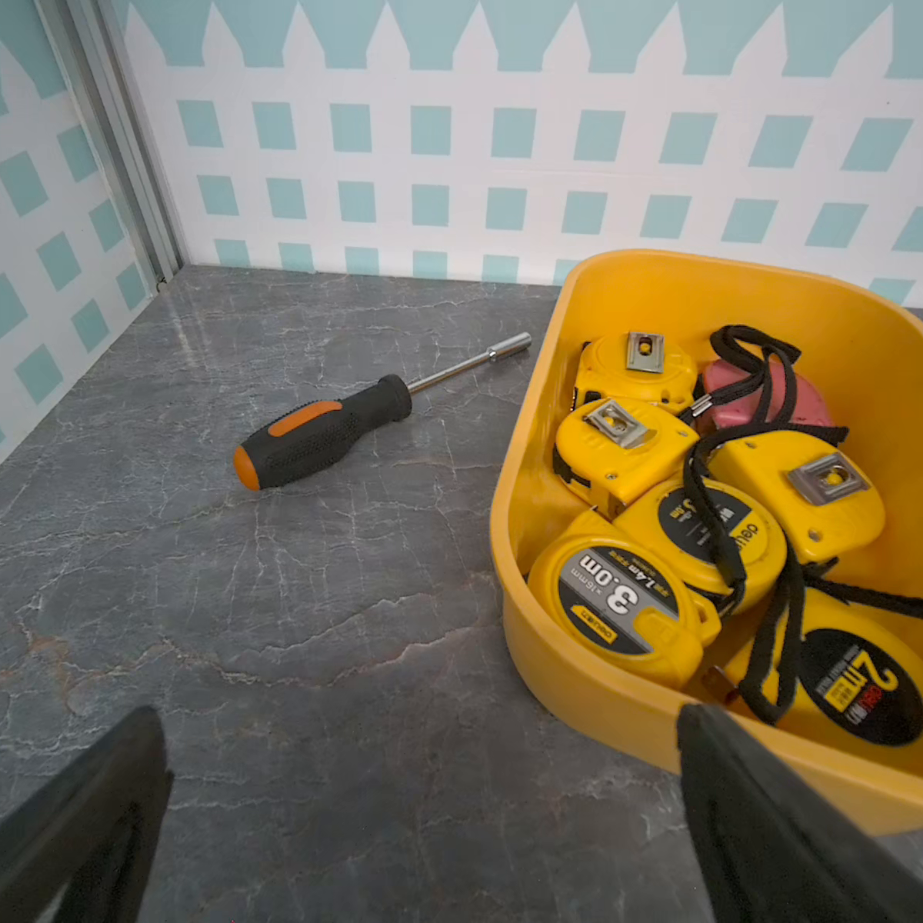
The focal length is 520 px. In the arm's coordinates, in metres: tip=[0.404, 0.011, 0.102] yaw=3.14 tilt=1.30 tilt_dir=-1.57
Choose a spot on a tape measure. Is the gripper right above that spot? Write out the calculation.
Tape measure: pixel (619, 601)
Going straight down, the gripper lands at: (418, 863)
Gap right in the picture ~ 0.070 m
Gap up in the picture ~ 0.060 m
Picture right, in the arm's axes = (cos(yaw), sin(yaw)) = (cos(3.14), sin(3.14)) = (-1.000, 0.002)
Picture up, in the arm's axes = (-sin(yaw), cos(yaw)) = (-0.002, -1.000)
Move = gap right * picture right + gap up * picture up = 0.070 * (-1.000, 0.002) + 0.060 * (-0.002, -1.000) = (-0.070, -0.060) m
Target = tip + move = (0.404, 0.011) + (-0.070, -0.060) = (0.334, -0.049) m
Distance to move = sqrt((-0.070)**2 + (-0.060)**2) = 0.092 m
Lined up (within 0.02 m)? 0.092 >= 0.02, so no
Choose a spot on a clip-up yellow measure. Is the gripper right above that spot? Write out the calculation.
Clip-up yellow measure: pixel (624, 444)
Going straight down, the gripper lands at: (418, 863)
Gap right in the picture ~ 0.097 m
Gap up in the picture ~ 0.139 m
Picture right, in the arm's axes = (cos(yaw), sin(yaw)) = (cos(3.14), sin(3.14)) = (-1.000, 0.002)
Picture up, in the arm's axes = (-sin(yaw), cos(yaw)) = (-0.002, -1.000)
Move = gap right * picture right + gap up * picture up = 0.097 * (-1.000, 0.002) + 0.139 * (-0.002, -1.000) = (-0.097, -0.139) m
Target = tip + move = (0.404, 0.011) + (-0.097, -0.139) = (0.307, -0.128) m
Distance to move = sqrt((-0.097)**2 + (-0.139)**2) = 0.169 m
Lined up (within 0.02 m)? 0.169 >= 0.02, so no
